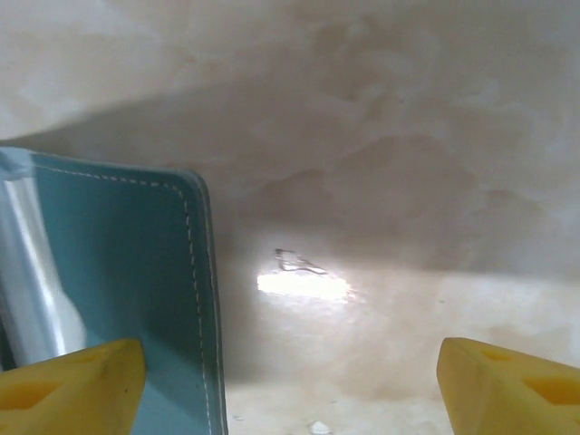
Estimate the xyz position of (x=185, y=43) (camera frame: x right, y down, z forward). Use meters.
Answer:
(-0.029, -0.050, 0.098)

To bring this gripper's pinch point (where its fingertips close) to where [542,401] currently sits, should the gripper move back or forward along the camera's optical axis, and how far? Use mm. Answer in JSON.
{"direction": "back", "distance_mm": 33}

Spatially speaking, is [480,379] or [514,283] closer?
[480,379]

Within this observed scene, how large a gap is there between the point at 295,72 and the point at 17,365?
0.428ft

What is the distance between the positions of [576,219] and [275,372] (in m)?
0.113

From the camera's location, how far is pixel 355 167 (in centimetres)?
10.8

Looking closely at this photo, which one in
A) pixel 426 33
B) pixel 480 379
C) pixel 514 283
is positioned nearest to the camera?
pixel 480 379

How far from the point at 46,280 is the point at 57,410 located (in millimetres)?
67

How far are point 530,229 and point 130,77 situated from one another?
0.131 metres

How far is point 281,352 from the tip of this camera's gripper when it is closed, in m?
0.037

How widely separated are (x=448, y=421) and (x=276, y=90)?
0.451ft

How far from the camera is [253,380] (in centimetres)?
13.3

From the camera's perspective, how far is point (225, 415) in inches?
5.30

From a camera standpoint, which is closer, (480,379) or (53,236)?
(480,379)

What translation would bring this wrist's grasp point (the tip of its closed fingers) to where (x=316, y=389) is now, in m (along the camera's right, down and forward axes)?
(0.009, 0.028, 0.040)

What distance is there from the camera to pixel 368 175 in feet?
0.356

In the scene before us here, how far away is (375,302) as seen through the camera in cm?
12.2

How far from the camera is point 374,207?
4.39 inches

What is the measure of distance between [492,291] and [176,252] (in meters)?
0.104

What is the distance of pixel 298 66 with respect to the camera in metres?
0.100

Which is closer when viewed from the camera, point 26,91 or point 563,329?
point 26,91

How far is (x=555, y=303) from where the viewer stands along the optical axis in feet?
0.396

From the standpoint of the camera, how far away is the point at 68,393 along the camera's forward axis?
6.5 centimetres

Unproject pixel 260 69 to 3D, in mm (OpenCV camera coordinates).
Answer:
(-8, -43, 100)

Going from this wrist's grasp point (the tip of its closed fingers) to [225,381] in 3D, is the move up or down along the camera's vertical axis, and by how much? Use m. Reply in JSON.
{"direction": "down", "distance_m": 0.025}

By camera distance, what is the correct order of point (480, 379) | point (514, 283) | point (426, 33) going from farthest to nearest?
1. point (514, 283)
2. point (426, 33)
3. point (480, 379)

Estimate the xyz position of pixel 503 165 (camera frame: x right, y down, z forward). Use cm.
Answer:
(6.4, -1.7, 10.7)
